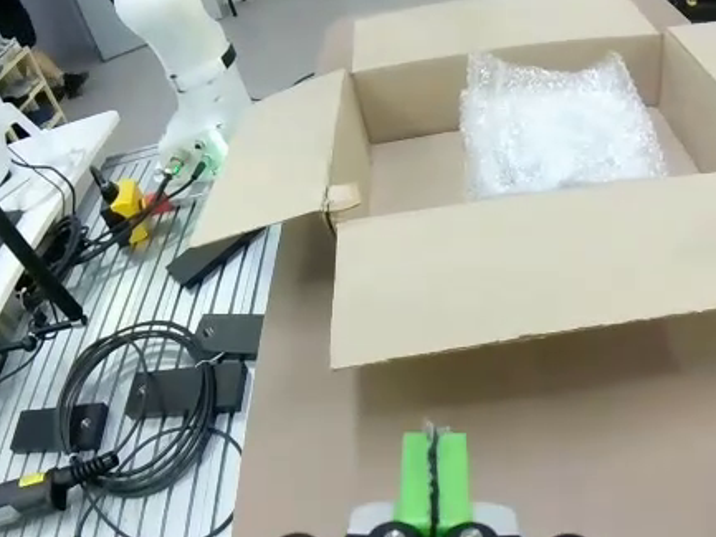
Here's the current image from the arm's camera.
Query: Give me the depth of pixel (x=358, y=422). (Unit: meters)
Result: 0.427
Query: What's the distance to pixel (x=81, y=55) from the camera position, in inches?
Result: 181.5
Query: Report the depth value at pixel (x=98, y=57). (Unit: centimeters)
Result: 436.4
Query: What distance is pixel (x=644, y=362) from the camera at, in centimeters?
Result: 39.9
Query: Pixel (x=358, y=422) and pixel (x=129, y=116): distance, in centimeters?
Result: 324.3
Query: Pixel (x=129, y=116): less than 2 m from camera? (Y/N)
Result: N
